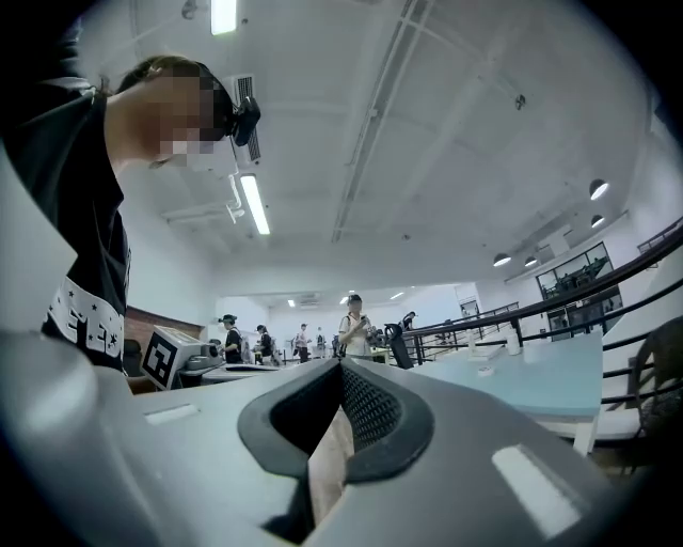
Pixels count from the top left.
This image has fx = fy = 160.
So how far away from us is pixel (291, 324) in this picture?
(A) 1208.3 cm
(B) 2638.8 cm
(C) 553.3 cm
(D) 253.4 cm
(C) 553.3 cm
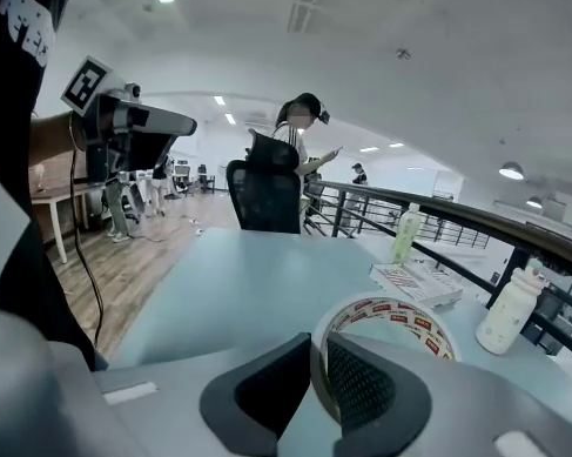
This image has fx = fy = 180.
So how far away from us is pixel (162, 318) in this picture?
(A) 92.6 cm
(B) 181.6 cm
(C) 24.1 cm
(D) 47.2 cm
(C) 24.1 cm
